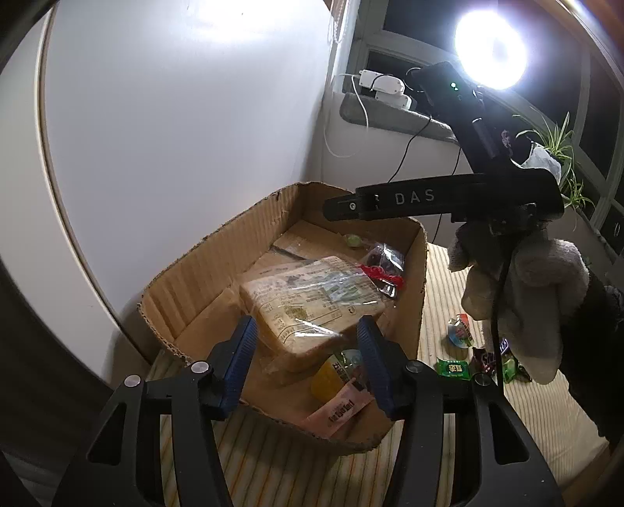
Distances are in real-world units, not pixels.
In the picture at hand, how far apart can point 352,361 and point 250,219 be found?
157mm

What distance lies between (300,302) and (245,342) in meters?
0.088

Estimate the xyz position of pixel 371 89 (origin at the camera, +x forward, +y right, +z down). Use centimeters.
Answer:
(49.7, 16.6, -44.4)

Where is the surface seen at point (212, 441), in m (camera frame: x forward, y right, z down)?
(0.048, -0.026, 0.049)

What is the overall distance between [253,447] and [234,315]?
0.112 meters

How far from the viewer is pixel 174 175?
149mm

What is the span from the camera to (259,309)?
0.168 meters

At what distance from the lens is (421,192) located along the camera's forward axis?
0.087m

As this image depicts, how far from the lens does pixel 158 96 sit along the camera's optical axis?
0.099 meters

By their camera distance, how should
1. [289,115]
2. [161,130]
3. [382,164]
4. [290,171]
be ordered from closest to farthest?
[161,130], [289,115], [290,171], [382,164]

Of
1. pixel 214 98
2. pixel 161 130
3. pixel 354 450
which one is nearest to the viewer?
pixel 354 450

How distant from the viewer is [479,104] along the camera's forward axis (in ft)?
0.282

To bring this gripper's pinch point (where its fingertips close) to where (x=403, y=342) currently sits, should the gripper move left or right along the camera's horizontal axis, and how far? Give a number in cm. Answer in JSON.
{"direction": "right", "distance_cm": 6.9}

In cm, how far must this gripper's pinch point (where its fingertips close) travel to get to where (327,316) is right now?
4.8

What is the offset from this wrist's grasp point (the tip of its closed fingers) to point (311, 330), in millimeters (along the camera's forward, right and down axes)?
(33, 3, 14)

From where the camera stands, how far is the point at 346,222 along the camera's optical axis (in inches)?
12.19

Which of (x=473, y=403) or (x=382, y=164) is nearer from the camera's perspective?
(x=473, y=403)

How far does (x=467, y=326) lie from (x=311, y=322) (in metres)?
0.176

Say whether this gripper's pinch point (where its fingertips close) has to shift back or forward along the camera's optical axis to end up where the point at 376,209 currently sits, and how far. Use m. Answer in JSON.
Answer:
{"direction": "back", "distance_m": 0.028}

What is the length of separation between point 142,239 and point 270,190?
26.8 cm

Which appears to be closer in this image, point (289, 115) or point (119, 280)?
point (119, 280)

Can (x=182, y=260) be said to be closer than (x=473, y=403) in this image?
No

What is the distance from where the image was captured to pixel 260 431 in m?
0.130

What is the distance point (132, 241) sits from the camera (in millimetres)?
126

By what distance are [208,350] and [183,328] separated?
0.029 meters

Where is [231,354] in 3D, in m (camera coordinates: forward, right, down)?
(0.084, -0.029, 0.036)

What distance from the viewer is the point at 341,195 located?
0.295 meters
